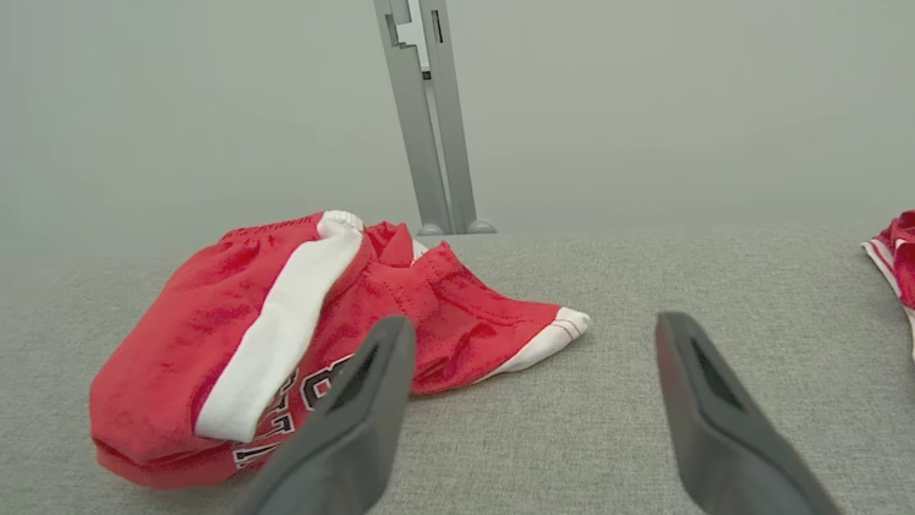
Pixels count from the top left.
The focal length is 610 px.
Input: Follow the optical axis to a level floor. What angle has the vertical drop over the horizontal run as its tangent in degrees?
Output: 27
